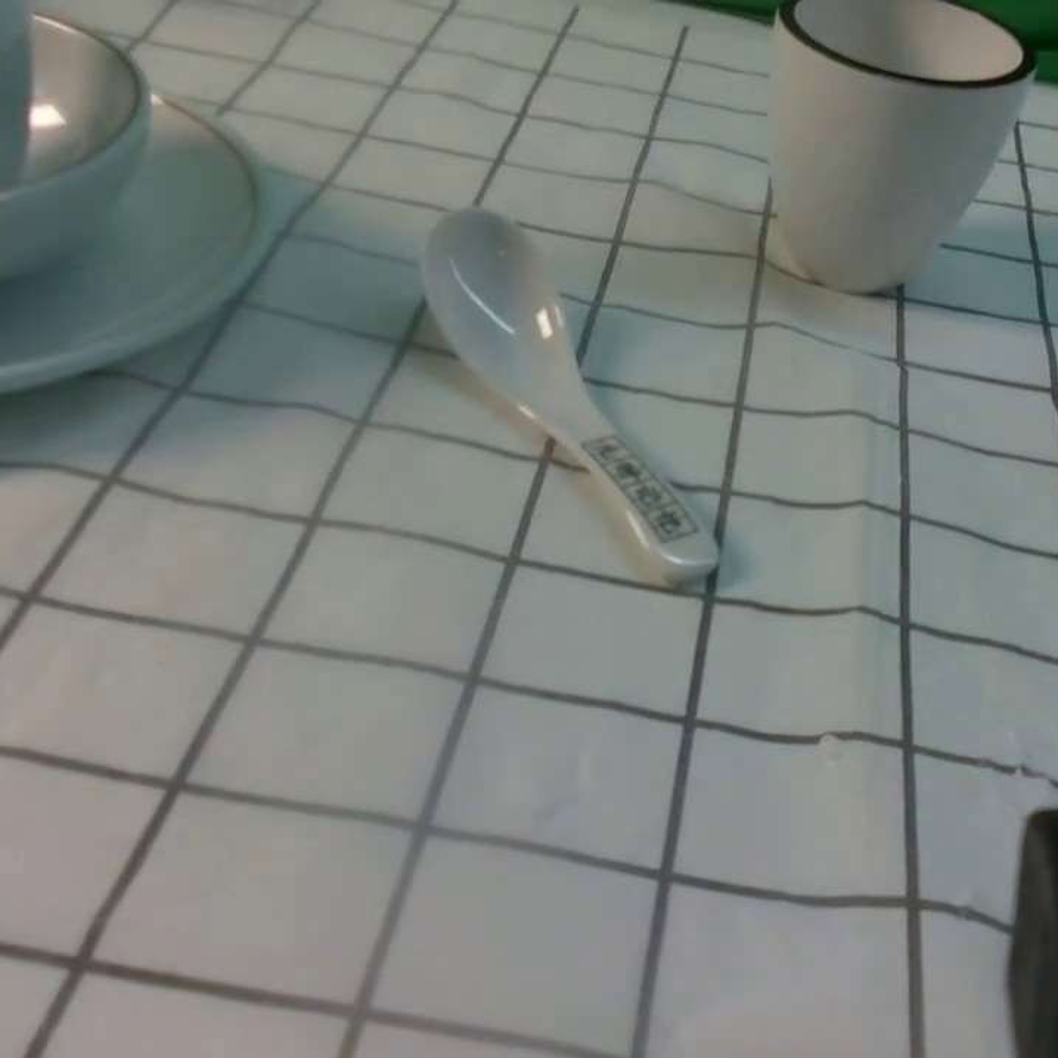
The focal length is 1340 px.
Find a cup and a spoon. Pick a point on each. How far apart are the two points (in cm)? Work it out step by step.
Cup: pixel (896, 112), depth ≈ 37.6 cm
Spoon: pixel (490, 292), depth ≈ 37.1 cm
Offset in the image plane ≈ 12.4 cm
Depth offset = 37.6 - 37.1 = 0.5 cm
Total distance = √(offset in the image plane² + depth offset²) = √(12.4² + 0.5²) = 12.4 cm
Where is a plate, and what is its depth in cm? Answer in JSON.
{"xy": [77, 315], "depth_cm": 34.5}
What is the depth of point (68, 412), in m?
0.332
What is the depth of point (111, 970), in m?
0.229
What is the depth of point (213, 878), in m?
0.245
